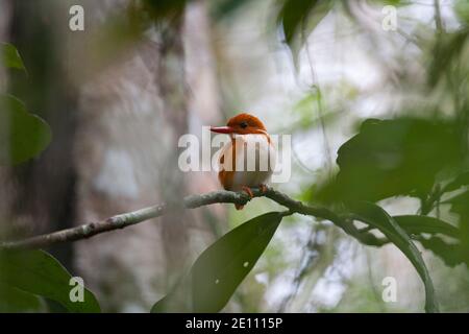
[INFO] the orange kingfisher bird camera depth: 40.1 inches
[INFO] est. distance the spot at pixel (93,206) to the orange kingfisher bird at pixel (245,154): 10.0 inches
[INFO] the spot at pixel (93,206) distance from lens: 46.9 inches
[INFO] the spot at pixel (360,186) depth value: 19.0 inches
